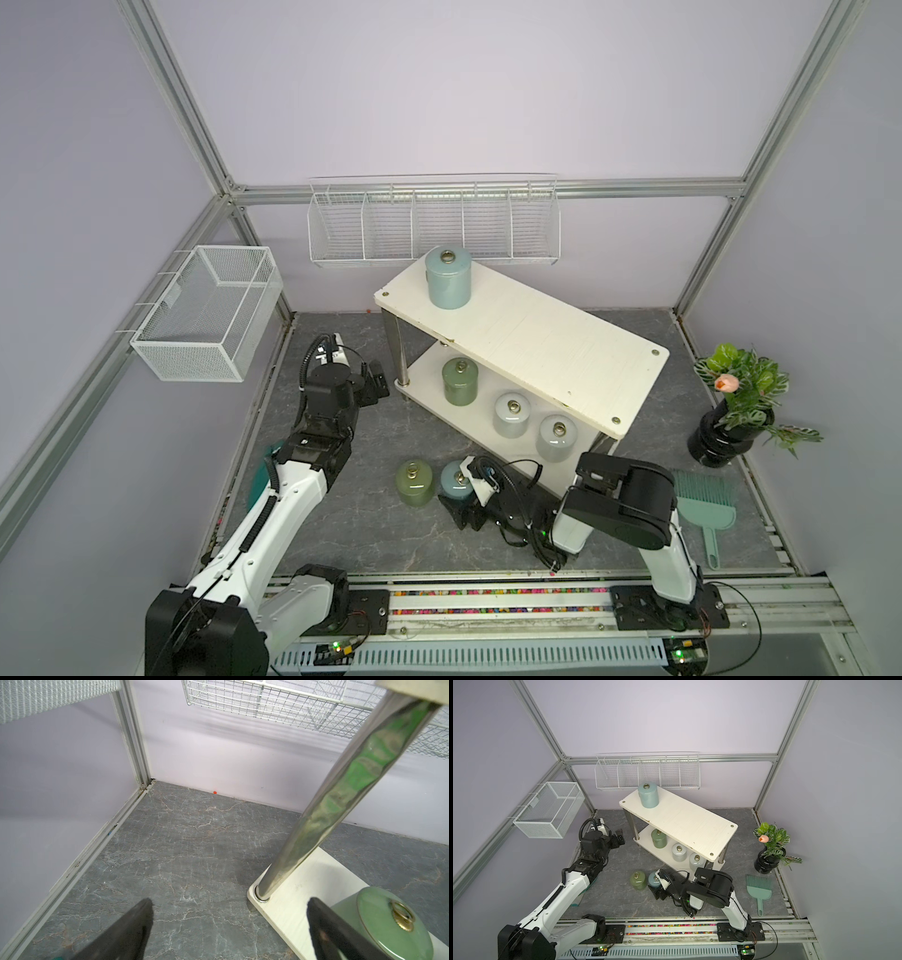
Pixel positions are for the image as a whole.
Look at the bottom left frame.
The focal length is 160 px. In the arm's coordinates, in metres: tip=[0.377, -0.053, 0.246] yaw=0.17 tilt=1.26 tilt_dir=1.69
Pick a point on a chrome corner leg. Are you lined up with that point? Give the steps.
Chrome corner leg: at (340, 801)
Spot straight below the gripper: (204, 957)
Error right in the image ≈ 0.082 m
Error up in the image ≈ 0.061 m
Image right, in the arm's axes = (cos(yaw), sin(yaw)) = (cos(0.17), sin(0.17)) = (0.986, 0.169)
Image up, in the arm's axes = (-sin(yaw), cos(yaw)) = (-0.169, 0.986)
Move = error right * image right + error up * image up = 0.082 * (0.986, 0.169) + 0.061 * (-0.169, 0.986) = (0.071, 0.074) m
Goal = tip + move = (0.377, -0.053) + (0.071, 0.074) = (0.448, 0.021) m
Distance to move = sqrt(0.071^2 + 0.074^2) = 0.103 m
Lined up (within 0.02 m)? 0.103 >= 0.02, so no
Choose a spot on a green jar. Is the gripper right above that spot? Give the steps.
Green jar: at (393, 925)
Spot straight below the gripper: (204, 957)
Error right in the image ≈ 0.204 m
Error up in the image ≈ 0.014 m
Image right, in the arm's axes = (cos(yaw), sin(yaw)) = (cos(0.17), sin(0.17)) = (0.986, 0.169)
Image up, in the arm's axes = (-sin(yaw), cos(yaw)) = (-0.169, 0.986)
Move = error right * image right + error up * image up = 0.204 * (0.986, 0.169) + 0.014 * (-0.169, 0.986) = (0.199, 0.048) m
Goal = tip + move = (0.377, -0.053) + (0.199, 0.048) = (0.576, -0.005) m
Distance to move = sqrt(0.199^2 + 0.048^2) = 0.205 m
Lined up (within 0.02 m)? 0.205 >= 0.02, so no
